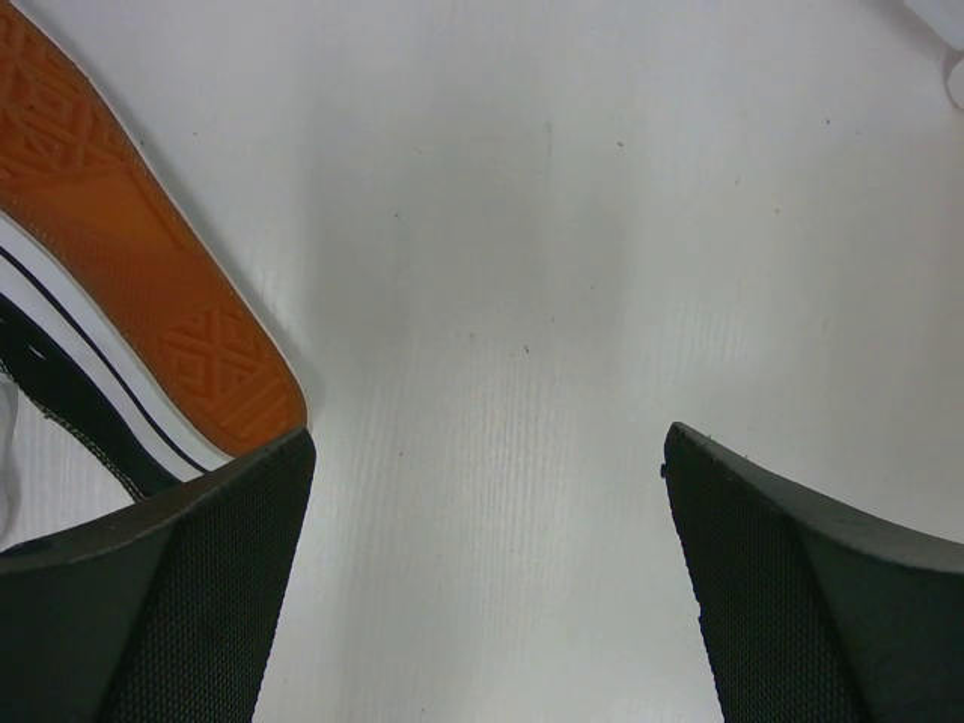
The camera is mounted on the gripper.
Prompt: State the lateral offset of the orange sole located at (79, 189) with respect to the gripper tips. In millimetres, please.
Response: left: 142

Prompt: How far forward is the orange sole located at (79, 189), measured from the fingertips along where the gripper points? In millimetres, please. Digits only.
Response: 97

